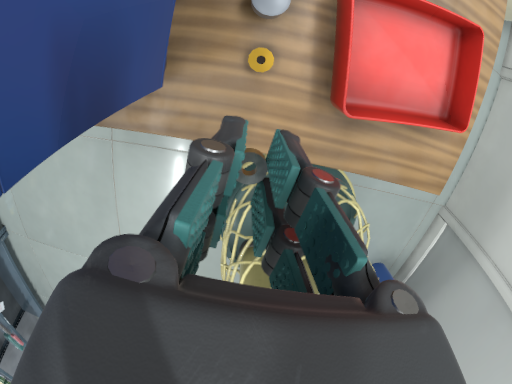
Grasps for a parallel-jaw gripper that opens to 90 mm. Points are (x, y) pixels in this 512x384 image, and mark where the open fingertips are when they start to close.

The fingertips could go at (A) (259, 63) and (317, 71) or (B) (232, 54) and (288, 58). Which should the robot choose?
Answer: B

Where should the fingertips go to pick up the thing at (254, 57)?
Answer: [[246, 78], [274, 41]]

